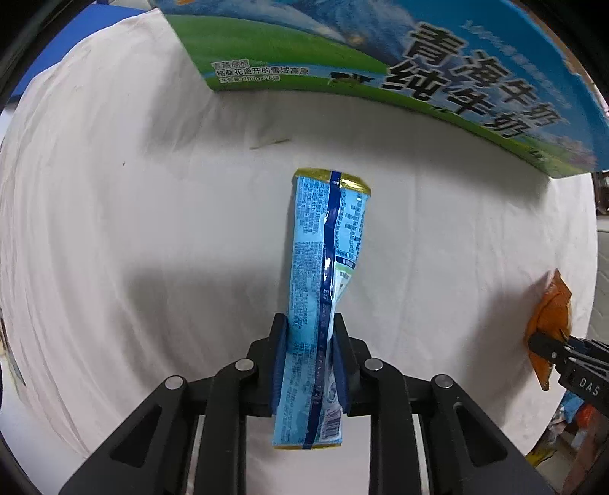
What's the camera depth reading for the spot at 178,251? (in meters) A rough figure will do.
0.12 m

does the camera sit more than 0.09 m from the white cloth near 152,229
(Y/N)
Y

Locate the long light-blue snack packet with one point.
327,251

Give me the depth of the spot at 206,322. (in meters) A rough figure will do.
0.12 m

